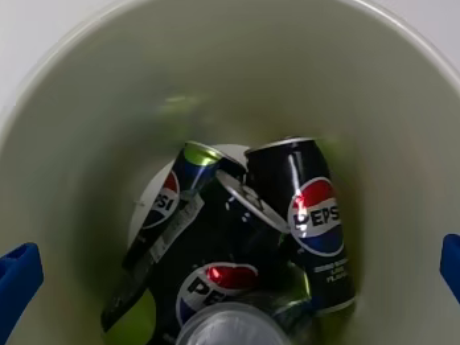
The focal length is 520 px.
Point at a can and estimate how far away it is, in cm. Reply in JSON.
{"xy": [298, 180], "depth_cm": 31.1}
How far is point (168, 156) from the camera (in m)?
0.390
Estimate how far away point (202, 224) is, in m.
0.283
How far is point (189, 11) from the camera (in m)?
0.230
